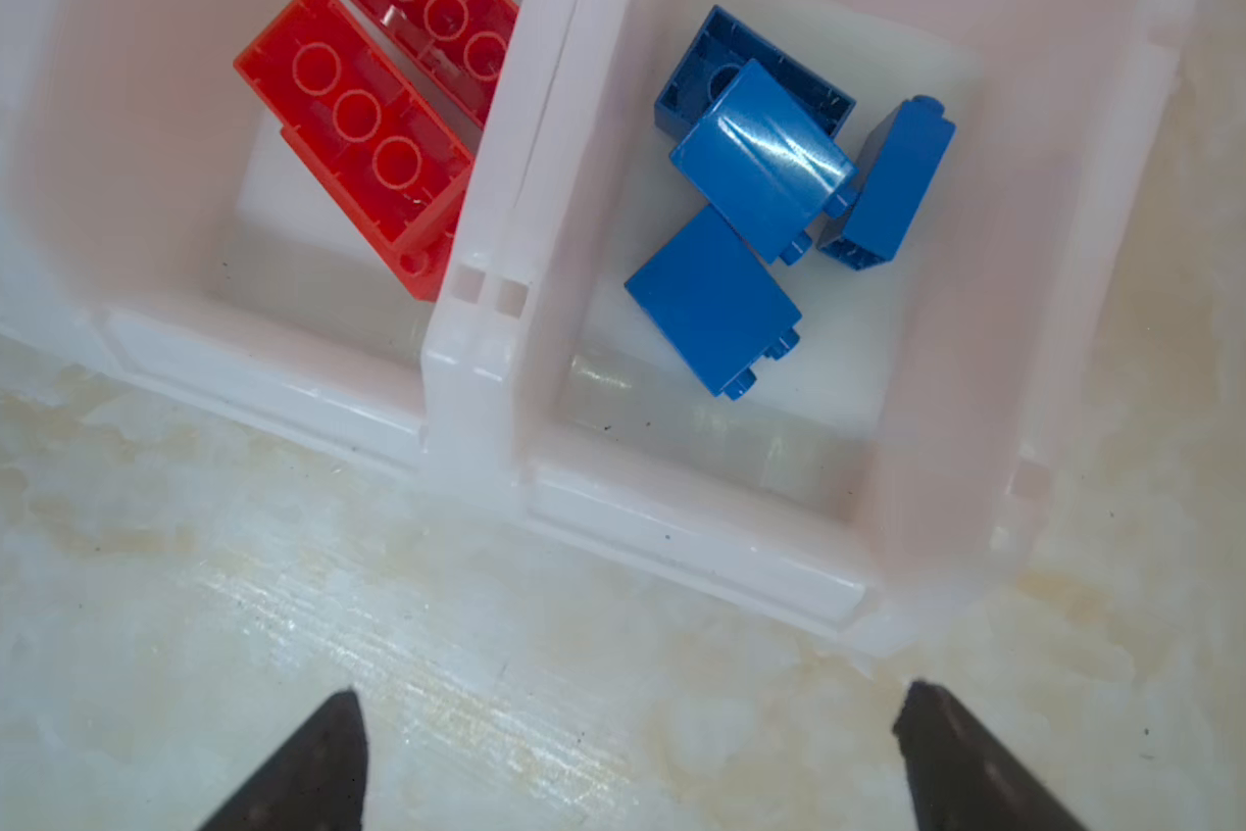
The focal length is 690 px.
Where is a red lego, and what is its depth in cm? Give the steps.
Pixel: (390, 161)
Endpoints: (321, 182), (422, 98)
Span in the image = √((422 - 321)² + (182 - 98)²) = 131 px
Actual span ≈ 3.4 cm
Depth = focal length × actual span / span in the image = 690 × 3.4 / 131 = 17.9 cm
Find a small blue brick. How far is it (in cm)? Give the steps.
Pixel: (702, 289)
Endpoints: (665, 245), (761, 357)
Span in the image = √((761 - 665)² + (357 - 245)²) = 148 px
Actual span ≈ 3.8 cm
Depth = focal length × actual span / span in the image = 690 × 3.8 / 148 = 17.7 cm
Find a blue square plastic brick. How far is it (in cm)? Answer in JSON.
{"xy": [900, 156], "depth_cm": 18.4}
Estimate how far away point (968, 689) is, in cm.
21.5
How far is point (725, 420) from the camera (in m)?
0.217
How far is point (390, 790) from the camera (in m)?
0.224
